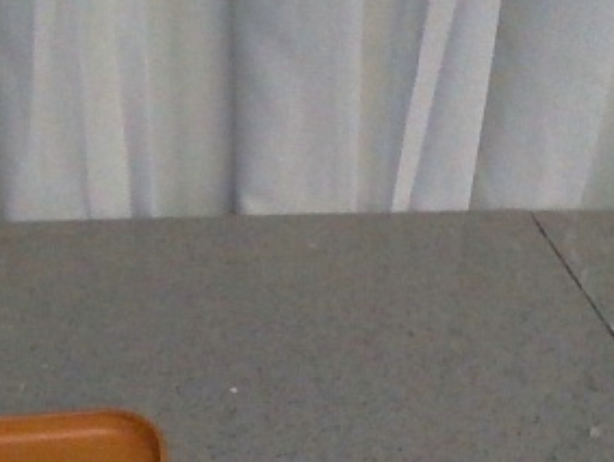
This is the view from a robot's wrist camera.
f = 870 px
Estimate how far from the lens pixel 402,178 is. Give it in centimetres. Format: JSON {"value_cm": 68.4}
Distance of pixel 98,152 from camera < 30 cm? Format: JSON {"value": false}
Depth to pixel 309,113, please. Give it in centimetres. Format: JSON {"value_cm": 64.2}
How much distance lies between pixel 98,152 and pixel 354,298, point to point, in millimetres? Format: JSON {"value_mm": 223}
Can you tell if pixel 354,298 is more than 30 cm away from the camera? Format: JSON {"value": true}
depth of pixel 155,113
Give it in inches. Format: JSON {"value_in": 25.6}
